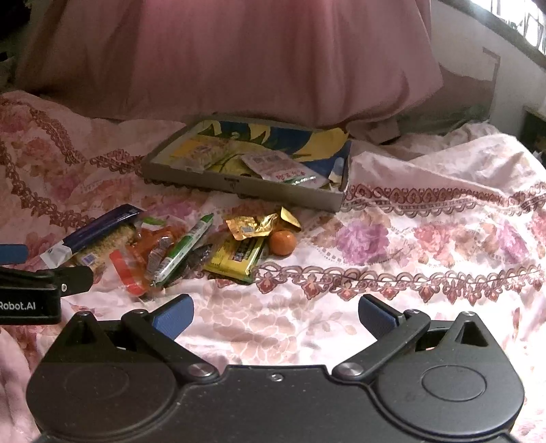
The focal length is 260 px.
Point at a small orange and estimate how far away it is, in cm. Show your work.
Location: (283, 242)
Edge pixels: (279, 229), (285, 257)
Size in the image = sqrt((285 - 279)^2 + (257 - 229)^2) = 29 px
Physical size ≈ 3.5 cm
Distance = focal length * physical size / size in the image = 260 * 3.5 / 29 = 31.4 cm
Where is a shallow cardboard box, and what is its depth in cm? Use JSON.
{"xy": [246, 189], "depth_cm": 38.3}
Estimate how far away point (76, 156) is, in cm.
44.5
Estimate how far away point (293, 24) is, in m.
0.48
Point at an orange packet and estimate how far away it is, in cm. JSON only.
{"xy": [143, 254], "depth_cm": 27.6}
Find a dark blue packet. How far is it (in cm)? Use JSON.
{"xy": [99, 226], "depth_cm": 29.0}
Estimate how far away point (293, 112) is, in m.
0.61
